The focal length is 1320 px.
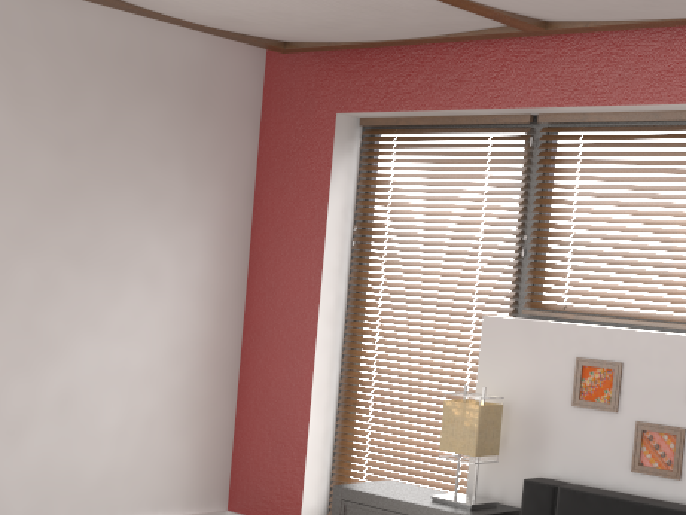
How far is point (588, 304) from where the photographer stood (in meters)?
5.72

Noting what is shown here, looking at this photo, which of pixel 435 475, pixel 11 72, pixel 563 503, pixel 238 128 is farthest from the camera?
pixel 238 128

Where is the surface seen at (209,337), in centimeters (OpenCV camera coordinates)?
(-67, 40, 657)

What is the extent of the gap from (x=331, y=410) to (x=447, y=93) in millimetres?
1664

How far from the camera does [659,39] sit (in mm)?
5424

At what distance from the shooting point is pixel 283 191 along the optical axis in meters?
6.64

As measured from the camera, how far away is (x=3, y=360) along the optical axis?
18.4 ft

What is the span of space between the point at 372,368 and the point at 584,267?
1.22m

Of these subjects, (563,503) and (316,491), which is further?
(316,491)

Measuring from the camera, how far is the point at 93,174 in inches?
234

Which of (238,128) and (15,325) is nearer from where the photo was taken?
(15,325)

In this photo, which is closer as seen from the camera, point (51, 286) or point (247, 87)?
point (51, 286)

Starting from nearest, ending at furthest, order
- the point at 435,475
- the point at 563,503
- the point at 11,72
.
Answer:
the point at 563,503 → the point at 11,72 → the point at 435,475

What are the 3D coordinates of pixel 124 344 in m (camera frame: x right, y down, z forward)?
(-1.03, 0.41, 6.14)

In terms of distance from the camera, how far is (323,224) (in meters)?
6.46

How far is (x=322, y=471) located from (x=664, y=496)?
75.6 inches

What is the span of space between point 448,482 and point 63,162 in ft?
7.48

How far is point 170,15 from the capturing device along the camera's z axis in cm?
568

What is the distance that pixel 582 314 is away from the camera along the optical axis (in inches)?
228

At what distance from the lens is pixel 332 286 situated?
651cm

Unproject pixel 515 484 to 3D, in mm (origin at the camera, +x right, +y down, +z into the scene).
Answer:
(721, 953, 5568)

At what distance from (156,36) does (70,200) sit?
918 millimetres

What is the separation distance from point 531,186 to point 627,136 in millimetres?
498
